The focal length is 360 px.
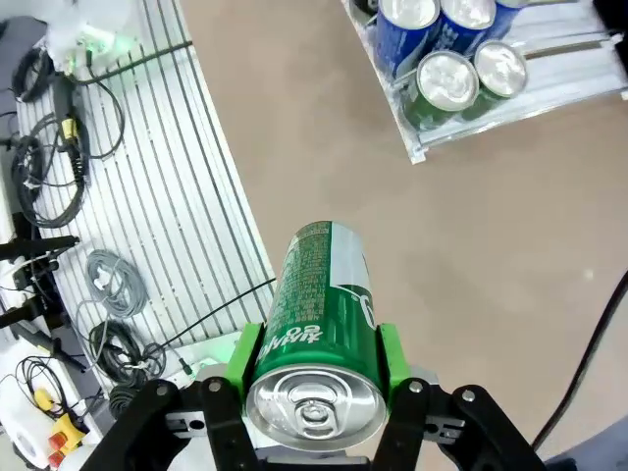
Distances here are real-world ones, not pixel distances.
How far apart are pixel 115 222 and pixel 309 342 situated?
2.065 feet

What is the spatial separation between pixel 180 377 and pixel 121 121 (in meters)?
0.494

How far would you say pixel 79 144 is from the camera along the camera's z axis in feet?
1.869

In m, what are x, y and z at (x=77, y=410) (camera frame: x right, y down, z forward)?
(-0.559, 0.392, 0.636)

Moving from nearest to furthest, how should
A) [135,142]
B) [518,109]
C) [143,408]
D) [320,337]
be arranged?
[143,408] < [320,337] < [518,109] < [135,142]

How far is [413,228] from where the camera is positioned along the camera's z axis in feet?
1.326

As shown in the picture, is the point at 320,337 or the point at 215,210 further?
the point at 215,210

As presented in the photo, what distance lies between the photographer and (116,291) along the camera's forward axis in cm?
61.5

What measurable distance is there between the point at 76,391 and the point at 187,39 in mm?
786

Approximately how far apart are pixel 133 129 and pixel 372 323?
0.614 meters

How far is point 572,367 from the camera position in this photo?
39.6 centimetres

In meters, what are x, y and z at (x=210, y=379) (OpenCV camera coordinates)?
(-0.033, 0.043, 0.104)

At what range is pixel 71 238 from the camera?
1.802 feet

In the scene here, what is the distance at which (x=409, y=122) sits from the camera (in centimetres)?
34.5

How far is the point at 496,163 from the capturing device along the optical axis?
1.239 ft

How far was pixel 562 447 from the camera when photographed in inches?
16.30

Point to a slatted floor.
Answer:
[146, 197]

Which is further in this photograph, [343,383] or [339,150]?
[339,150]
